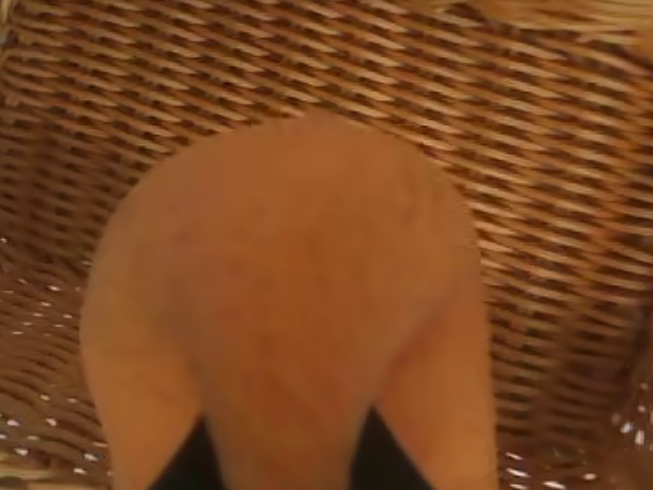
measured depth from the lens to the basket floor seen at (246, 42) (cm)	28.9
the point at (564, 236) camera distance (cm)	27.5
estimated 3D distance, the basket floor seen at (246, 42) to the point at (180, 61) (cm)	2.3
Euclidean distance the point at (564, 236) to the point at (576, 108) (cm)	3.7
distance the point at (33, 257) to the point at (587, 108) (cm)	18.6
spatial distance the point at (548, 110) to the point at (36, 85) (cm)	16.6
